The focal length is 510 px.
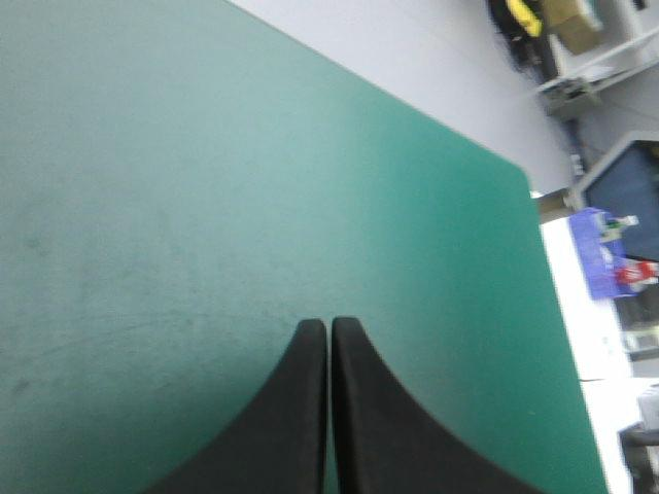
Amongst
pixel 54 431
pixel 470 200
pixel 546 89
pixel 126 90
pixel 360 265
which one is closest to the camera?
pixel 54 431

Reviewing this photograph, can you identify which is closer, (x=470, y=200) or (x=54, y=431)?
(x=54, y=431)

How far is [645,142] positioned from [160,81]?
3.944 metres

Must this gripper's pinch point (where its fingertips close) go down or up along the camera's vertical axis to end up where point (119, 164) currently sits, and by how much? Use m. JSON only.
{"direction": "up", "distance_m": 0.072}

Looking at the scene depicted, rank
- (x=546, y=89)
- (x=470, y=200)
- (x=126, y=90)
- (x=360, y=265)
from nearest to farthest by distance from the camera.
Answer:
(x=126, y=90)
(x=360, y=265)
(x=470, y=200)
(x=546, y=89)

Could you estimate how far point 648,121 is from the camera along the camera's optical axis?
13.218 ft

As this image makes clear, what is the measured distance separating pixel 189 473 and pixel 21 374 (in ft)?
0.891

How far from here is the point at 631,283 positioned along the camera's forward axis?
187.5cm

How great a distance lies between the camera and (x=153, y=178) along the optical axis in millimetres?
380

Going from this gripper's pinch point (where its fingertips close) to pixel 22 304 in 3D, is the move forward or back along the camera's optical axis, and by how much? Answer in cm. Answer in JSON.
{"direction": "forward", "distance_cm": 17.4}

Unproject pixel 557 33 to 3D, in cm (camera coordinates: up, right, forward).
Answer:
(163.0, 200.7, 444.7)

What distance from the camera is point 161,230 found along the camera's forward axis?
0.371 m

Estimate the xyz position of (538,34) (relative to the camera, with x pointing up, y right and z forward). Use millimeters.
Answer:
(1570, 1780, 4304)

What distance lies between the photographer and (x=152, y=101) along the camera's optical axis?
1.316ft

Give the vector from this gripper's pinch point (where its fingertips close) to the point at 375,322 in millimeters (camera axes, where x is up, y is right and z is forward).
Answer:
(-70, 49, 391)

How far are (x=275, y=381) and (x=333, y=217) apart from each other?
0.426m

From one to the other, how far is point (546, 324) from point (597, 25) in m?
4.445

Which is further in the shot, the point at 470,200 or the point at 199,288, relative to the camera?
the point at 470,200

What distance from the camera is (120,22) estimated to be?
0.404 metres

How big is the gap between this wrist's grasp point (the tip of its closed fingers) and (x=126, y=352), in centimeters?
25.0

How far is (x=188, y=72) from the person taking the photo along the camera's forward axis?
1.435 feet

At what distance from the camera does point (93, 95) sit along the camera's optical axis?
1.201 feet

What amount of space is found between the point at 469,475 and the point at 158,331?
31.7cm

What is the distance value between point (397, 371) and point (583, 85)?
14.982ft

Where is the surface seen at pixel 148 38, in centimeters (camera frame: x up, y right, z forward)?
(14.9, -14.4, 41.8)

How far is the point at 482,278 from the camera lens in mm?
705

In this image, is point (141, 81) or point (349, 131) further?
point (349, 131)
